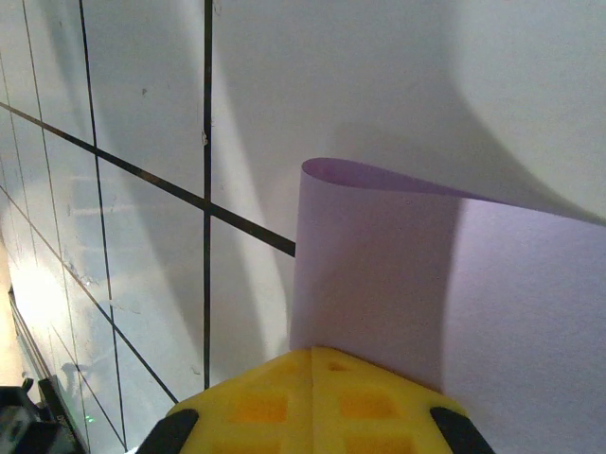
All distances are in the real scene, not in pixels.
**Question:** How far are the point at x=294, y=178 and the point at x=230, y=175 from each other?
**Answer:** Approx. 26 mm

**Question:** How far back from the lens is the point at x=204, y=337?
**Answer:** Approx. 136 mm

**Question:** Tell me the distance from the viewpoint to the point at x=230, y=175.
**Answer:** Approx. 106 mm

**Question:** Check which of the point at x=26, y=122 and the point at x=294, y=178 is farther from the camera.
**Answer:** The point at x=26, y=122

**Question:** is the point at x=189, y=183 closer than 170 mm to the camera
Return a boolean.
**Answer:** True

**Question:** How far back from the lens is the point at x=286, y=240?
**Answer:** Approx. 94 mm

**Question:** How far off is the point at x=425, y=106 from whoever took this picture?
**Answer:** Approx. 63 mm

**Question:** Say how far the point at x=425, y=106 is from the point at x=286, y=240.
**Answer:** Approx. 46 mm

